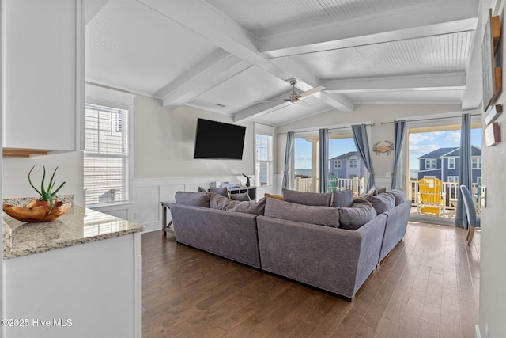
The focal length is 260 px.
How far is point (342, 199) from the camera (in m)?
2.883
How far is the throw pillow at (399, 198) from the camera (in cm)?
385.7
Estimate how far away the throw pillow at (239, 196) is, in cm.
364.6
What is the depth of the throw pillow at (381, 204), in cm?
309.2
